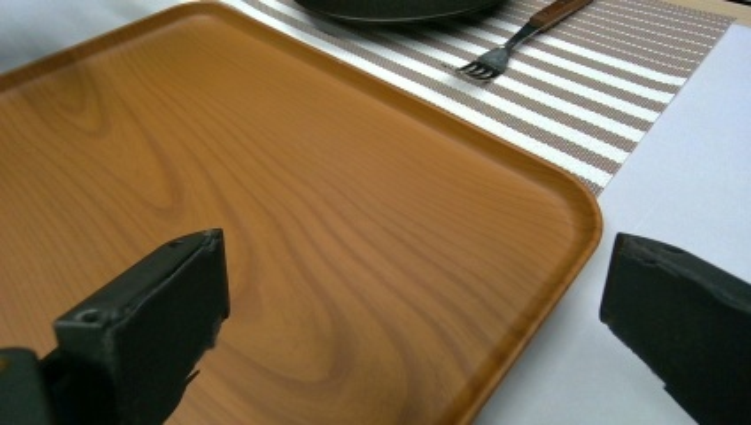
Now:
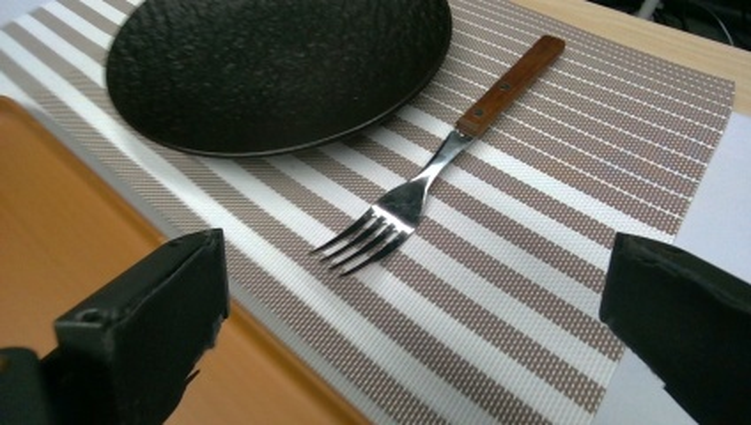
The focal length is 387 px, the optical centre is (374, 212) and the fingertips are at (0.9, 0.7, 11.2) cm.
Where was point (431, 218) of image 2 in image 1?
[513, 68]
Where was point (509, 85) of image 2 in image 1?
[565, 3]
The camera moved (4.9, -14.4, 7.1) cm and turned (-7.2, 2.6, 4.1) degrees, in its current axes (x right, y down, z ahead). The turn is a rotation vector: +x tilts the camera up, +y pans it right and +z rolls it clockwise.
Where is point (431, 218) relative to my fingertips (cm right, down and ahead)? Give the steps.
In image 1: (513, 68)
Lens distortion: small
Without the rotation = (513, 68) rotated by (7.2, -2.6, -4.1) degrees = (488, 3)
Shift in y = 3 - 218 = -215 px
Pixels from centre = 3 - 212 = -209 px
Depth = (focal length * move down - pixels from centre * move ahead) / shift = (387 * (-14.4) - (-209) * 7.1) / (-215) = (-5572.8 - (-1483.9)) / (-215) = -4088.9 / (-215) = 19.0 cm
Right of the camera = (x - centre x) * depth / focal length = (431 - 374) * 19.0 / 387 = 2.8 cm
Down from the camera = (y - centre y) * depth / focal length = (218 - 212) * 19.0 / 387 = 0.3 cm
Offset = (right, down, depth) - fingertips = (2.8, 0.3, 19.0) - (0.9, 0.7, 11.2) = (1.9, -0.4, 7.8) cm
Is that point where the fingertips would close? no
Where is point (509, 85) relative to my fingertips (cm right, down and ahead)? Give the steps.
In image 1: (565, 3)
Lens distortion: small
Without the rotation = (565, 3) rotated by (7.2, -2.6, -4.1) degrees = (540, -73)
Shift in y = -73 - 85 = -158 px
Pixels from centre = -73 - 212 = -285 px
Depth = (focal length * move down - pixels from centre * move ahead) / shift = (387 * (-14.4) - (-285) * 7.1) / (-158) = (-5572.8 - (-2023.5)) / (-158) = -3549.3 / (-158) = 22.5 cm
Right of the camera = (x - centre x) * depth / focal length = (509 - 374) * 22.5 / 387 = 7.8 cm
Down from the camera = (y - centre y) * depth / focal length = (85 - 212) * 22.5 / 387 = -7.4 cm
Offset = (right, down, depth) - fingertips = (7.8, -7.4, 22.5) - (0.9, 0.7, 11.2) = (6.9, -8.1, 11.3) cm
Is that point where the fingertips would close? no
